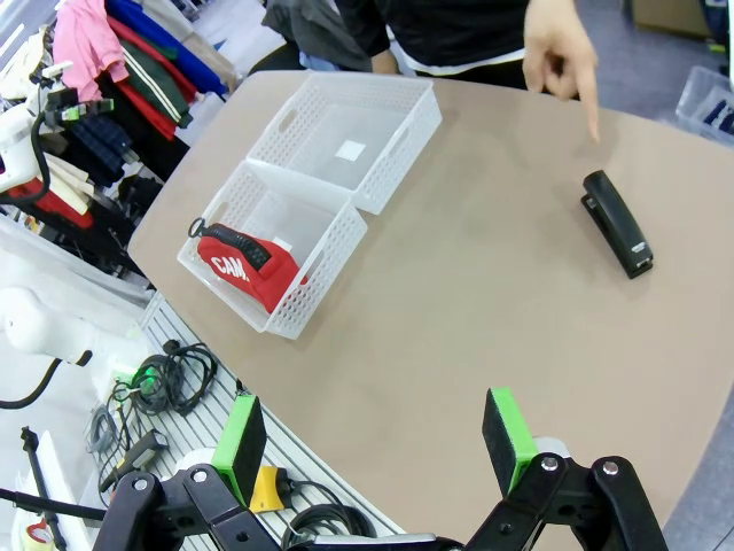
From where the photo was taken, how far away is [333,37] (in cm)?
188.6

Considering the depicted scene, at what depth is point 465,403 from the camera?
432mm

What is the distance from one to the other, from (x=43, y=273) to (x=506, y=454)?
2.00 metres

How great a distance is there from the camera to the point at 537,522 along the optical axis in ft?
0.25

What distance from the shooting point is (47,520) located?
736mm

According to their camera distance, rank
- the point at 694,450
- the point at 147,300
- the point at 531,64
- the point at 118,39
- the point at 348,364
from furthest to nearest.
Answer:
the point at 147,300
the point at 118,39
the point at 348,364
the point at 531,64
the point at 694,450

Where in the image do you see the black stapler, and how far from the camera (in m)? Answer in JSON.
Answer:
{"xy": [617, 223], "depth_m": 0.379}

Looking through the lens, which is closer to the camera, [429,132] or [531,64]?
[531,64]

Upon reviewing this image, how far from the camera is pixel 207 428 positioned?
772 mm

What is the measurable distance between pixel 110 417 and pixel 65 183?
4.200 ft

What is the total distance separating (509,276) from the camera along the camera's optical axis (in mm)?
466

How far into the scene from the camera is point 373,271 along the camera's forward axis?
0.56 meters

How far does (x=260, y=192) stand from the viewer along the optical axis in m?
0.74

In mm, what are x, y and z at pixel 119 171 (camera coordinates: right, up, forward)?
(-1217, 548, 1747)

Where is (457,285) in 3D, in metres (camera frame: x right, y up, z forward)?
(0.108, -0.002, 0.493)

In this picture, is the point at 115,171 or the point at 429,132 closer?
the point at 429,132

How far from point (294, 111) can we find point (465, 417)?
60.7 cm

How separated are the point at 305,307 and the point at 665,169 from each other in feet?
1.67
